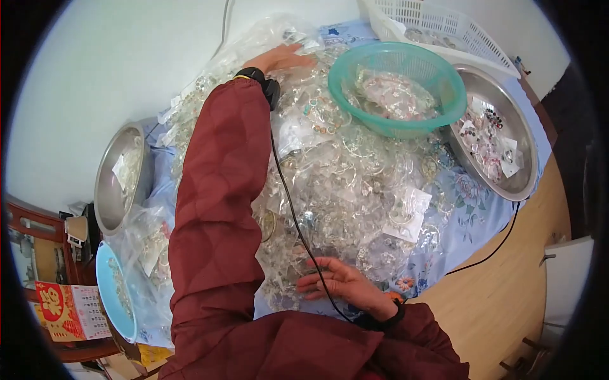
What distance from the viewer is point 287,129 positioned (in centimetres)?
29.6

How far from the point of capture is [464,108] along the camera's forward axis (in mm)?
189

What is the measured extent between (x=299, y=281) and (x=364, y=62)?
436 mm

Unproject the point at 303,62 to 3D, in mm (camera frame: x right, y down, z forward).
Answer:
(1, -256, 335)

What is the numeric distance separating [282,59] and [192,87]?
0.406m

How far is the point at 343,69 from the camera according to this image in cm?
30.7

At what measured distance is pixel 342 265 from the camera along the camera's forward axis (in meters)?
0.295

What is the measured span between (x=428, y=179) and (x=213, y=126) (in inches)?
14.31

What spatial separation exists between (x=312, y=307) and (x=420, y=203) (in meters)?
0.285

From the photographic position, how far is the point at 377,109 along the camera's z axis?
0.320 meters

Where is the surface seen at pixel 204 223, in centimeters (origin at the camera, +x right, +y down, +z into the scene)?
(-9.7, 3.4, 17.0)

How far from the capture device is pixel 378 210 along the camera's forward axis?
328 millimetres

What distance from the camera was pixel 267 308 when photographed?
13.33 inches

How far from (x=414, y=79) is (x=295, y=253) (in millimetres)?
418

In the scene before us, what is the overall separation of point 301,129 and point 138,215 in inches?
16.94

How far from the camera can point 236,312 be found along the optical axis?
0.148 metres

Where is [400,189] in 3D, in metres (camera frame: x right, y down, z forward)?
(0.171, 0.001, 0.314)

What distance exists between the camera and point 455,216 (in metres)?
0.312
